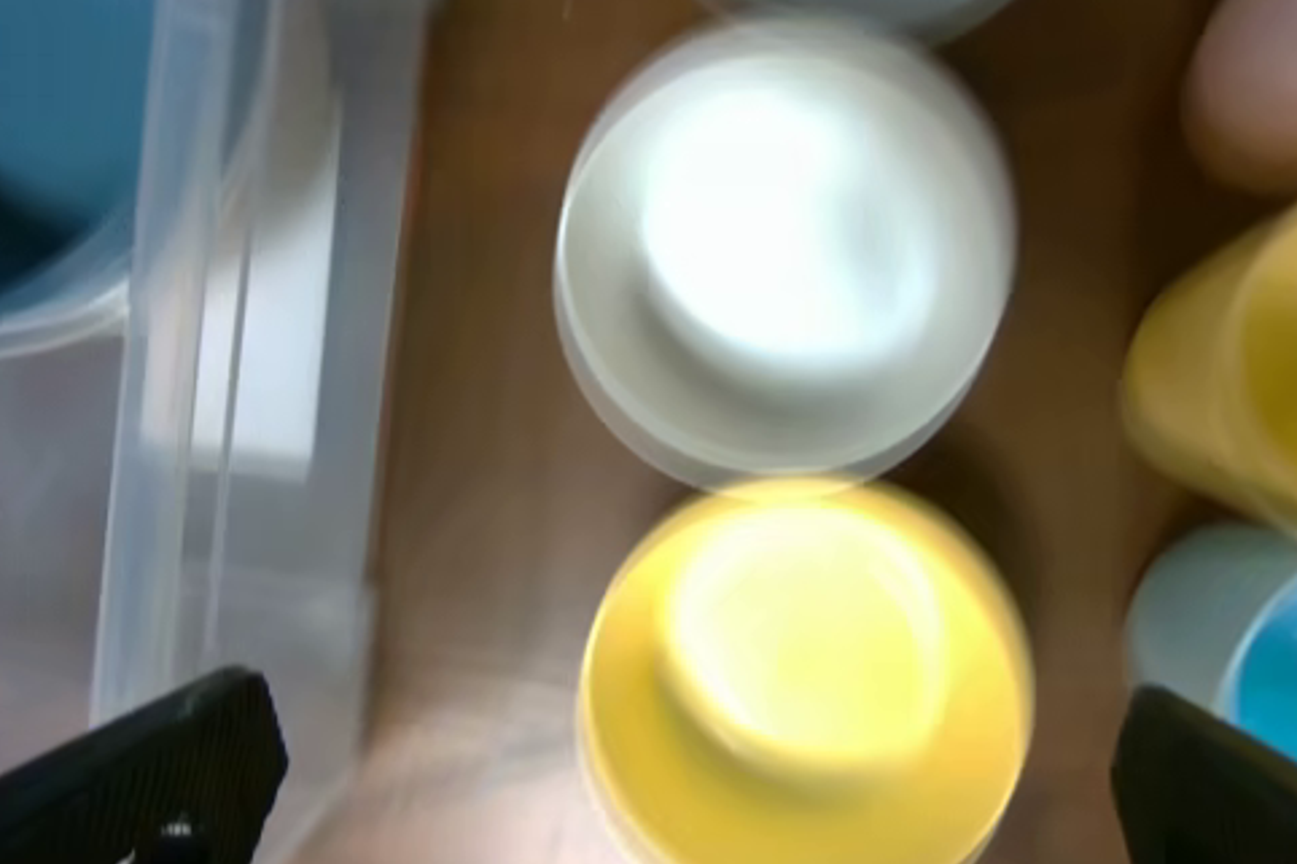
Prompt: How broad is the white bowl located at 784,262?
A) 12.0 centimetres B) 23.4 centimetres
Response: A

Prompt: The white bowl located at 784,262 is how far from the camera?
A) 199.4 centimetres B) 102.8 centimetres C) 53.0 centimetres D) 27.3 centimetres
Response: D

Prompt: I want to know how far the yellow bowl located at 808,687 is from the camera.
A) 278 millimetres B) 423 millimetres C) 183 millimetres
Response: A

